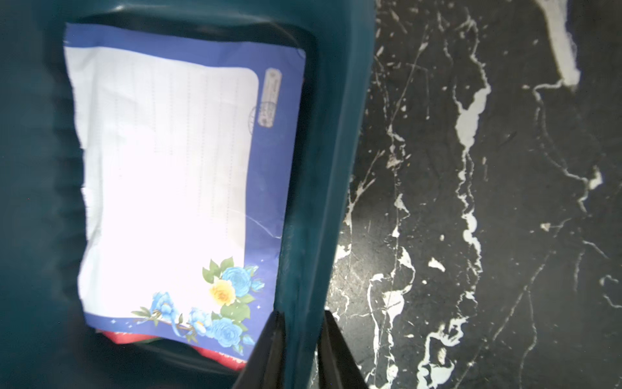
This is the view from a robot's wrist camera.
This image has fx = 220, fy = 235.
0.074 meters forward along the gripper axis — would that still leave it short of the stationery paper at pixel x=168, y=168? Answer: No.
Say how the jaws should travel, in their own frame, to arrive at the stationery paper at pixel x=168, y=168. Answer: Left: 0.069 meters, then up: 0.050 meters, then forward: 0.042 meters.
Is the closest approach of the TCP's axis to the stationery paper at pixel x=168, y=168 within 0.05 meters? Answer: No.
